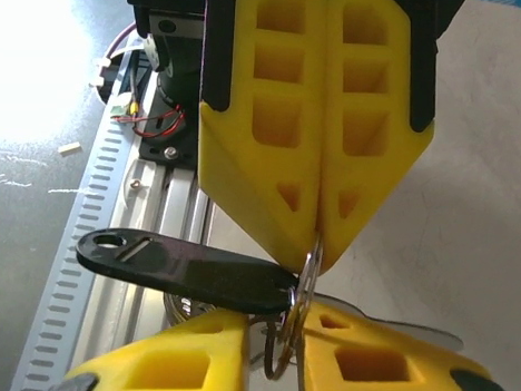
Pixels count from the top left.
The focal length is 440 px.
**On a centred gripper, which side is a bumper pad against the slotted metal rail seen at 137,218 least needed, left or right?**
Right

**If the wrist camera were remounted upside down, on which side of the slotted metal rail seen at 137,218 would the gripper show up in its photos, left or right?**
Left

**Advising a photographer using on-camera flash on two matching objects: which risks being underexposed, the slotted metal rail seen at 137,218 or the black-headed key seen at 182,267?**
The slotted metal rail

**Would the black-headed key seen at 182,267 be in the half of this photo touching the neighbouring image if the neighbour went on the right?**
No

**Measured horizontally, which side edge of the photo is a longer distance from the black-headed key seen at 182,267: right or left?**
Right

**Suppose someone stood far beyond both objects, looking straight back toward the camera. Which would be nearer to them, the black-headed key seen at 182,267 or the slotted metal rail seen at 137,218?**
The slotted metal rail

